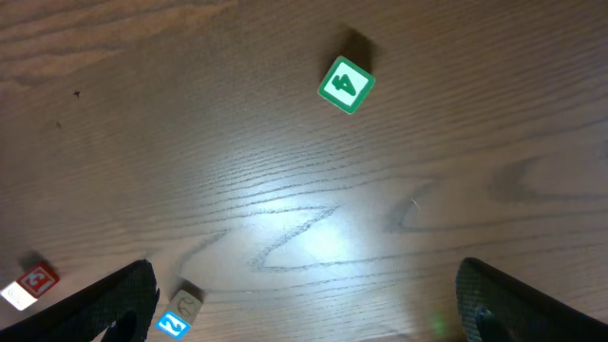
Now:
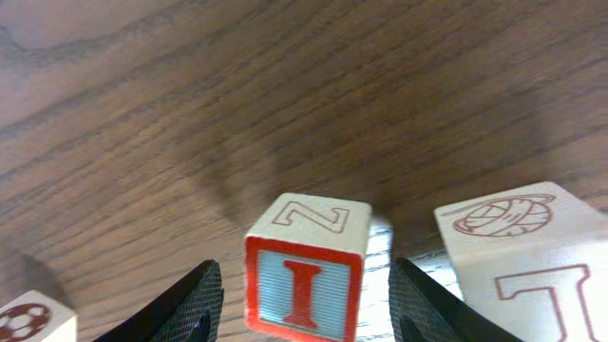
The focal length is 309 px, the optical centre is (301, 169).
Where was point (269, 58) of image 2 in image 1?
out of view
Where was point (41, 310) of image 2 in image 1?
out of view
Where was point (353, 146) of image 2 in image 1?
out of view
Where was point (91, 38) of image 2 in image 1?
out of view
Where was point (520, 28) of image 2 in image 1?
out of view
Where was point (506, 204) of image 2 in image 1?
out of view
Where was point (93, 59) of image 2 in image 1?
out of view
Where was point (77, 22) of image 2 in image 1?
out of view
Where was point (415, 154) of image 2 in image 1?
out of view
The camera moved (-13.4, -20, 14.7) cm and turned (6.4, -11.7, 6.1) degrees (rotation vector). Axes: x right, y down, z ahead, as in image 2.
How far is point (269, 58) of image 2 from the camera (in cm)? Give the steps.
Match in image 1: out of view, so can't triangulate
Depth ≈ 9.3 cm
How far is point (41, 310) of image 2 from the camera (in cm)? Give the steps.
Match in image 1: out of view, so can't triangulate
Depth ≈ 14.8 cm
